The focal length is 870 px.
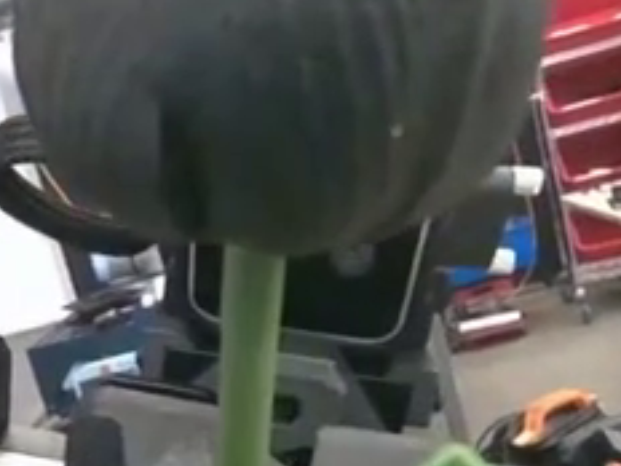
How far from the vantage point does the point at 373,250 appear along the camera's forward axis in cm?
18.3

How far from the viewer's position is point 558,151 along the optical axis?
13.226 feet

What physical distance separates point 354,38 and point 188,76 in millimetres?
13

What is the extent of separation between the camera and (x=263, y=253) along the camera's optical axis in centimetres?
7.8

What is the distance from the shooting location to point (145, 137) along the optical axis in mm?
71

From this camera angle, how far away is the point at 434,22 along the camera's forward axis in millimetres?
72

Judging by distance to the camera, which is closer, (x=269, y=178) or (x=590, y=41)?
(x=269, y=178)

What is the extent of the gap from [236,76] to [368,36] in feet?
0.034

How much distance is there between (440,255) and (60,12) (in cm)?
12.0

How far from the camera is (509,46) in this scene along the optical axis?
7.6cm

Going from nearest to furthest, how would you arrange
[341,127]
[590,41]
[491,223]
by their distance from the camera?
[341,127]
[491,223]
[590,41]

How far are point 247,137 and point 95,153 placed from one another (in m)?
0.014

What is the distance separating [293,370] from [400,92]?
0.342 ft

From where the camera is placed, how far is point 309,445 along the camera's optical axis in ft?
0.532

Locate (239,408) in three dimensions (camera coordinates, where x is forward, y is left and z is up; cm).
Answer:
(8.3, 0.7, -1.7)

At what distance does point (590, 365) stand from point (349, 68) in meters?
3.655

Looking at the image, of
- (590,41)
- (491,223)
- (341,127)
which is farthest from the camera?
(590,41)

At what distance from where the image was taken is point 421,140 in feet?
0.244

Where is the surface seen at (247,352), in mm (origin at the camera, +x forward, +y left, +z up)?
(82, 6, -11)

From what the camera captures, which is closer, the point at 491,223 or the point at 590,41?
the point at 491,223

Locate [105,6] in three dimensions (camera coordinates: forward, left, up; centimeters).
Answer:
(7.0, 1.7, 1.8)

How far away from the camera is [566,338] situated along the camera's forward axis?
387.5cm
